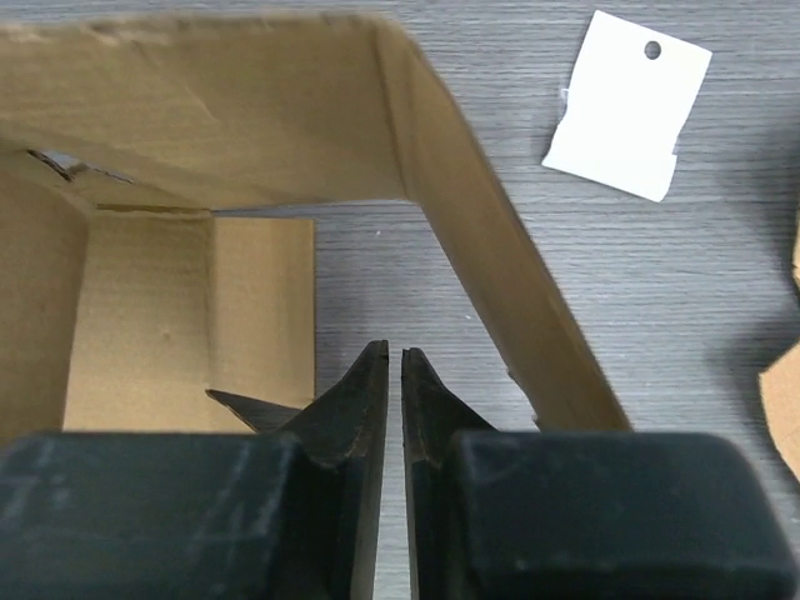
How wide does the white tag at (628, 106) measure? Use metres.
0.051

